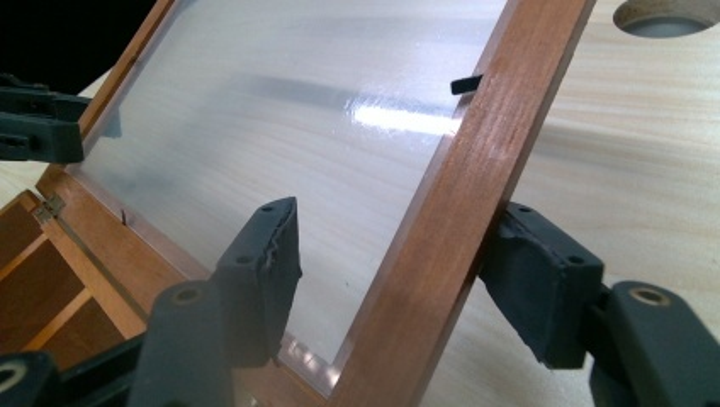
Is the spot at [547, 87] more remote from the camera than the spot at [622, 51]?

No.

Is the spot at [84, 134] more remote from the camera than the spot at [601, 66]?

Yes.

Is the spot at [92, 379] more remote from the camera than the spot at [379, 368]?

No.

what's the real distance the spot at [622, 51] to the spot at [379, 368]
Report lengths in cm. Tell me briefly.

Close to 21.8 centimetres.

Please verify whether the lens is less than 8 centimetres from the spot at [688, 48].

No.

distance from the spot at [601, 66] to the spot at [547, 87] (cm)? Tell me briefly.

My estimate is 15.3 centimetres.

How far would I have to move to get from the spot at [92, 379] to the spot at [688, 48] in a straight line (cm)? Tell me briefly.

Roughly 26.8 centimetres.

